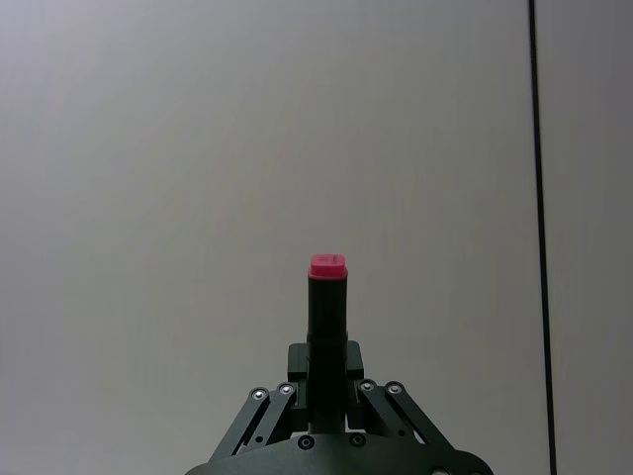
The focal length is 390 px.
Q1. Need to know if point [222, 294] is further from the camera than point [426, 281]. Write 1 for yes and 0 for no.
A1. 1

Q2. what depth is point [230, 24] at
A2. 33 cm

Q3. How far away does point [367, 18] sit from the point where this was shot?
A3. 29 cm

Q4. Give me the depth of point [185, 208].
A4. 38 cm

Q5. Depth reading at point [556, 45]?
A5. 24 cm

